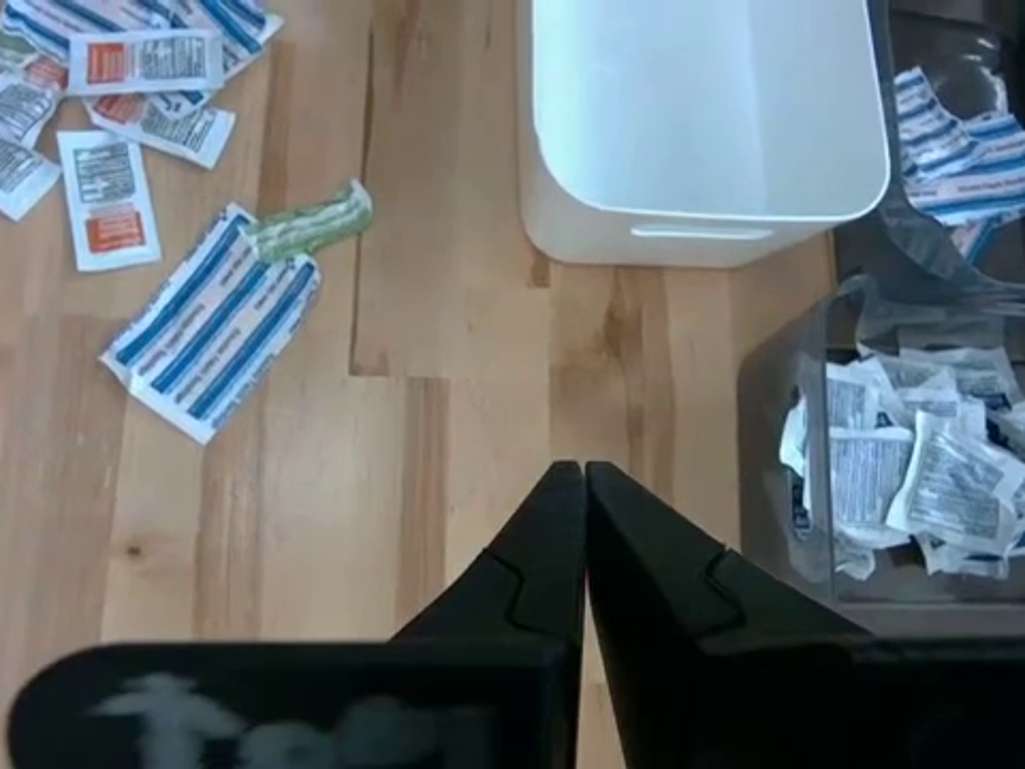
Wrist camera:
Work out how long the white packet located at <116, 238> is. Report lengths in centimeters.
6

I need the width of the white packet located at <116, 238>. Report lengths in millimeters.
32

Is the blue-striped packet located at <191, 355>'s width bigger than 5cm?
yes

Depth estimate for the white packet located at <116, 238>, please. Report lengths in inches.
11

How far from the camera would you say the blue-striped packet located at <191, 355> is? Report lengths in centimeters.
29

